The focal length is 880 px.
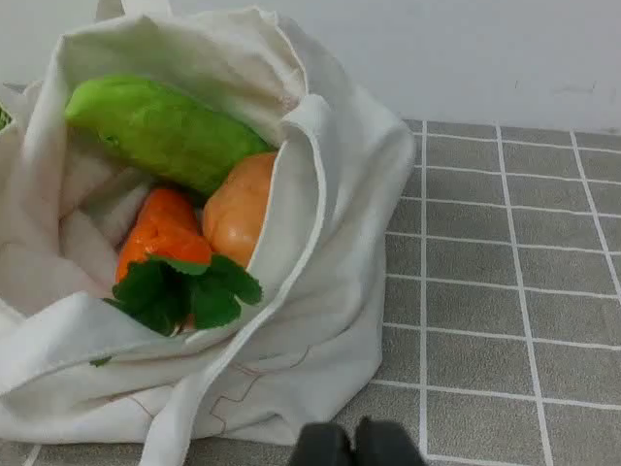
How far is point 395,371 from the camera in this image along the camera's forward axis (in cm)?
38.1

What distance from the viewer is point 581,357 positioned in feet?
1.311

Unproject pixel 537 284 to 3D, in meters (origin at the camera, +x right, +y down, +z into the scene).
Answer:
(0.115, 0.026, 0.446)

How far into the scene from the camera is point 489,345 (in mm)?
402

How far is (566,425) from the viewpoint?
0.362m

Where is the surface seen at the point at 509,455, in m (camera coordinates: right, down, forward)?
(0.078, 0.087, 0.343)

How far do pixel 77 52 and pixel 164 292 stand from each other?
12.0cm

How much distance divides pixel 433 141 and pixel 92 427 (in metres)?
0.340

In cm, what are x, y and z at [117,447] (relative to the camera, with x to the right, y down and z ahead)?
(-7.2, 8.0, 32.8)

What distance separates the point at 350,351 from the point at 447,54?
0.929 ft

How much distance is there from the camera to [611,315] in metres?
0.430

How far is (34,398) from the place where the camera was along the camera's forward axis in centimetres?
30.4

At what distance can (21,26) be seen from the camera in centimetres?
56.6

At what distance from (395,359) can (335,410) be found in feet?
0.162

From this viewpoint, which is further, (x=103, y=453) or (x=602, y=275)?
(x=602, y=275)

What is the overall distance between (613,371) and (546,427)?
0.055m

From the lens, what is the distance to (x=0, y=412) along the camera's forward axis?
305 mm

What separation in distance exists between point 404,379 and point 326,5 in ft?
0.887

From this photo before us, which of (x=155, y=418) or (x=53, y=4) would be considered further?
(x=53, y=4)

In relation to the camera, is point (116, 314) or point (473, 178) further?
point (473, 178)

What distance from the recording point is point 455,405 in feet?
1.196
